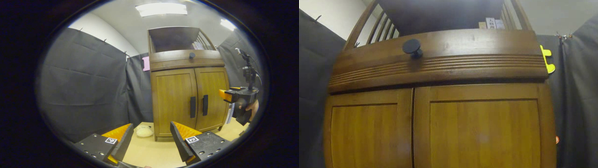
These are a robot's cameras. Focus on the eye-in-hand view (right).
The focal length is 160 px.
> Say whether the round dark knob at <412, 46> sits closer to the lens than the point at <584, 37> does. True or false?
True.
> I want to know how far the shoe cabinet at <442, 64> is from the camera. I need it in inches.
From the lens, the shoe cabinet at <442, 64> is about 12.8 inches away.
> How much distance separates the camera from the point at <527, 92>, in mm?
The point at <527, 92> is at a depth of 278 millimeters.
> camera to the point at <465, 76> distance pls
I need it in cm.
Looking through the camera, the point at <465, 76> is about 30.4 centimeters away.
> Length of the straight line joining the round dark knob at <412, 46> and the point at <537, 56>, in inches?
The segment joining the round dark knob at <412, 46> and the point at <537, 56> has a length of 10.6 inches.
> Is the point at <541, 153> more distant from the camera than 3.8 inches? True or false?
True.
